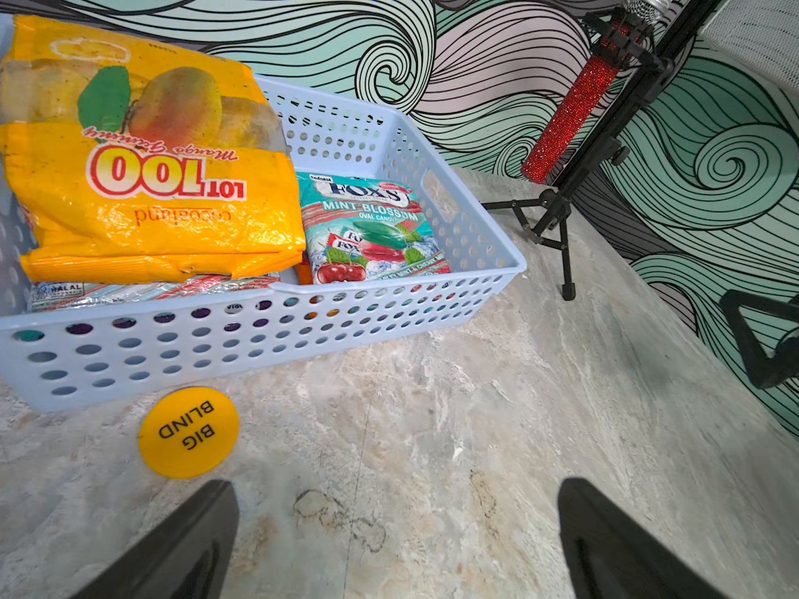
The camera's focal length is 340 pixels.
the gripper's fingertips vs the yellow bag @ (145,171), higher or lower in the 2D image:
Lower
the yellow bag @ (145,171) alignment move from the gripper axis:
Left: 13 centimetres, up: 7 centimetres
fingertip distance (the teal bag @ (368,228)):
24 centimetres
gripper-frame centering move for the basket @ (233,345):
Left: 10 centimetres, down: 2 centimetres
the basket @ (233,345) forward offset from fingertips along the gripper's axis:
10 centimetres
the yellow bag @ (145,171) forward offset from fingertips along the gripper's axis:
12 centimetres
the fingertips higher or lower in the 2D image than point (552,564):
Higher
